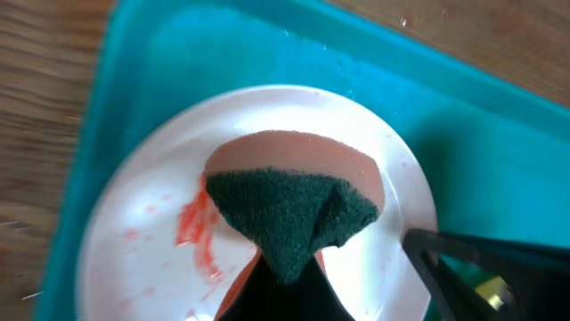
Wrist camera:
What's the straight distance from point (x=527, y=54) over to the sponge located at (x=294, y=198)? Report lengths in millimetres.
Roughly 248 mm

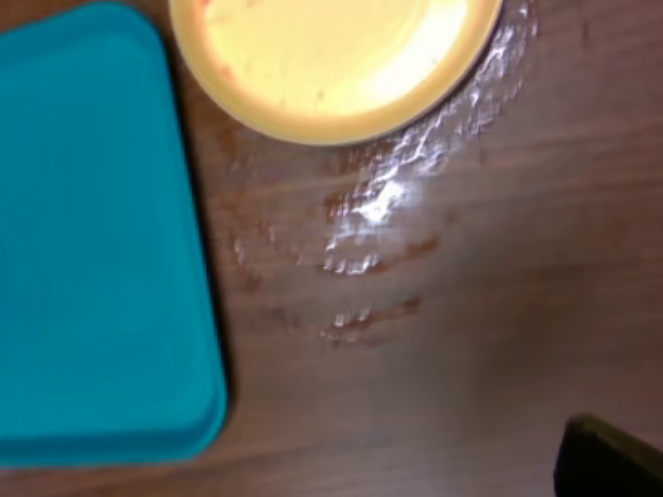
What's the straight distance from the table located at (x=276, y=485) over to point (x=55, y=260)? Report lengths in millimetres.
Roughly 217 mm

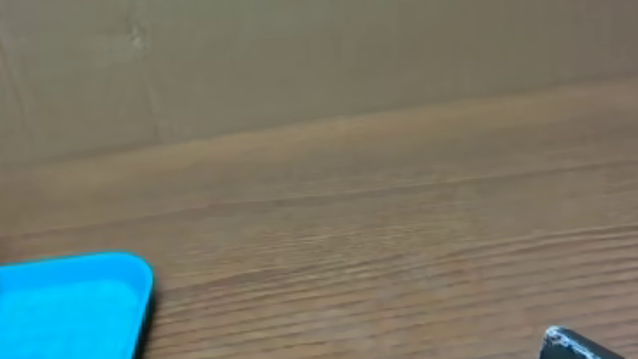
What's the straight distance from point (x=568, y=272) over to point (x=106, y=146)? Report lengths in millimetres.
Roughly 492 mm

